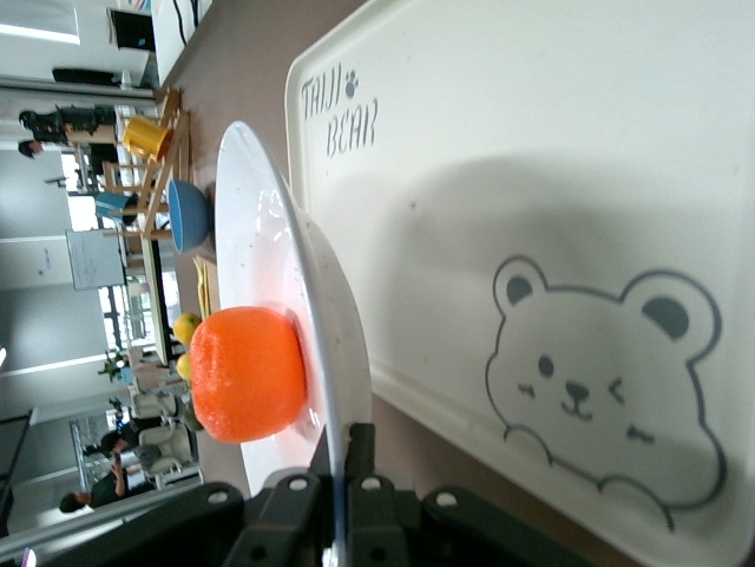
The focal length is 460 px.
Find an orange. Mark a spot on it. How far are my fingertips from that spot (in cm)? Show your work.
Where the fingertips would meet: at (350, 451), depth: about 16.4 cm
Orange: at (245, 371), depth: about 21.5 cm
Forward = object depth - fingertip depth = 21.5 - 16.4 = 5.1 cm
Right of the fingertips: about -5.3 cm
Down from the fingertips: about -1.9 cm
Total distance = sqrt(forward^2 + right^2 + down^2) = sqrt(5.1^2 + (-5.3)^2 + (-1.9)^2) = 7.6 cm
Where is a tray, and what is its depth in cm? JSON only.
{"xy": [568, 212], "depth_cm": 19.7}
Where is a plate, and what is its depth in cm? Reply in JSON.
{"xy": [262, 235], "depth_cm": 25.0}
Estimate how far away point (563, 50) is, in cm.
18.9
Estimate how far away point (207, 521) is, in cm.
10.2
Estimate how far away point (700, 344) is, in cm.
15.8
